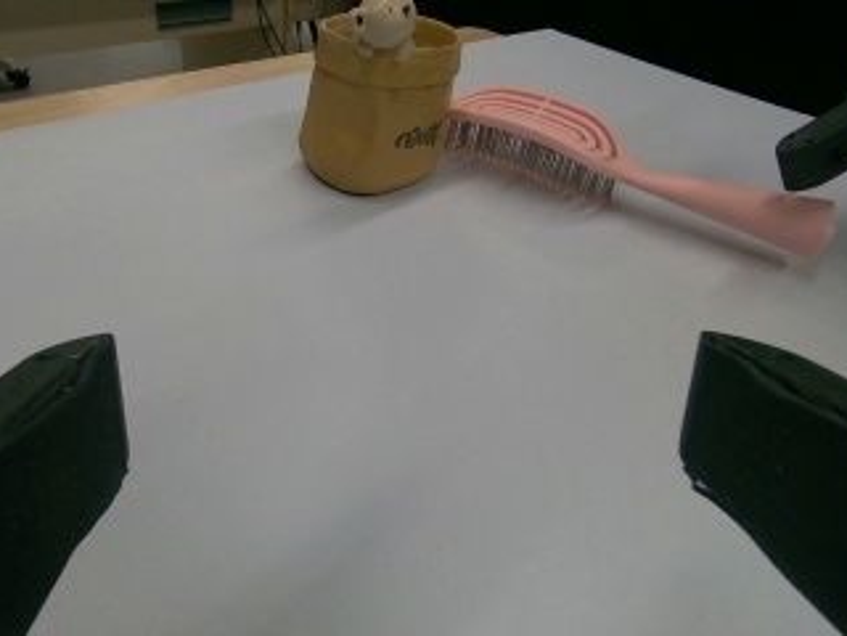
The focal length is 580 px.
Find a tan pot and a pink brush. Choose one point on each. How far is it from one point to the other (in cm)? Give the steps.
Tan pot: pixel (377, 99), depth: about 28.5 cm
Pink brush: pixel (517, 125), depth: about 32.7 cm
Offset in the image plane: about 8.3 cm
Depth offset = 32.7 - 28.5 = 4.2 cm
Total distance = sqrt(offset in the image plane^2 + depth offset^2) = sqrt(8.3^2 + 4.2^2) = 9.3 cm
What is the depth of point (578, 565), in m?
0.17
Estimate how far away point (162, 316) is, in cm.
23.3
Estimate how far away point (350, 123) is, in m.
0.29
